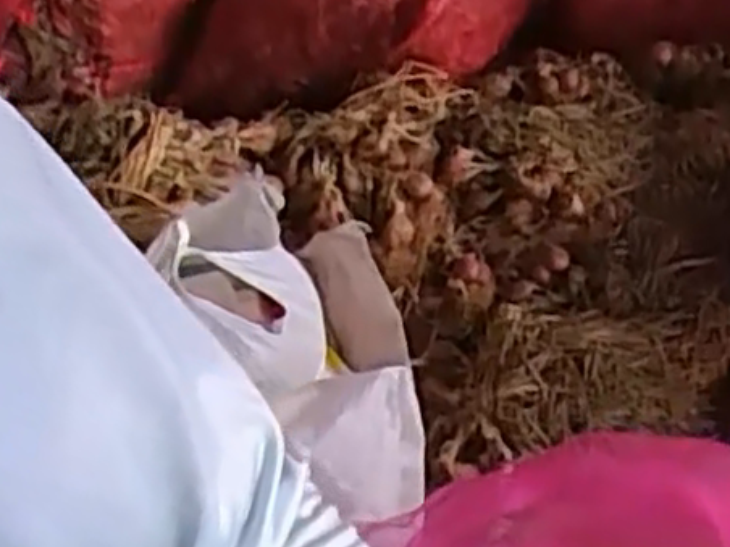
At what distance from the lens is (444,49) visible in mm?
1345

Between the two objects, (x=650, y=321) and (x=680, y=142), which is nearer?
(x=650, y=321)

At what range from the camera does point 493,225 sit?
1.160 m

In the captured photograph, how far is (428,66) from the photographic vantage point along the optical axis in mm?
1347

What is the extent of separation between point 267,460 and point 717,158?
1012mm

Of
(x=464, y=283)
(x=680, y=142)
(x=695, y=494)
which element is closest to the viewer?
(x=695, y=494)

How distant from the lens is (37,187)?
0.890 feet

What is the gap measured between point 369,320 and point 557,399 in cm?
21.2

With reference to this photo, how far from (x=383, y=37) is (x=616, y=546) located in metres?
0.804

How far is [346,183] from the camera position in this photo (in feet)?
3.817

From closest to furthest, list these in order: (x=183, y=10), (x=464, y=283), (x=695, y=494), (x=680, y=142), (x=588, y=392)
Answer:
(x=695, y=494), (x=588, y=392), (x=464, y=283), (x=680, y=142), (x=183, y=10)

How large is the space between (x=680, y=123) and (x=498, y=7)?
0.305 meters

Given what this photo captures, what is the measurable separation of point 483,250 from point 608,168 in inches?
6.89

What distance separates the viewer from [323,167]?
1177mm

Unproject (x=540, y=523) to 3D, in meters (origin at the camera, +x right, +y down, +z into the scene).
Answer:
(0.118, 0.169, 0.732)

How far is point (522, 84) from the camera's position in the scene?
1372 mm

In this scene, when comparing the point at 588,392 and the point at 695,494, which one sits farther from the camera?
the point at 588,392

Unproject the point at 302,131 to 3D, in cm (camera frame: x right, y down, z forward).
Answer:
(-6.5, -15.3, 121.1)

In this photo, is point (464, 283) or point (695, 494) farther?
point (464, 283)

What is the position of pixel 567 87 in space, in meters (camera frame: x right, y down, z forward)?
(0.249, -0.227, 1.352)

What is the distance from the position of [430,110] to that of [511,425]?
42.7 centimetres

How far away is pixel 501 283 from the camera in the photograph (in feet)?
3.786

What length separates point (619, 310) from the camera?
3.627 ft
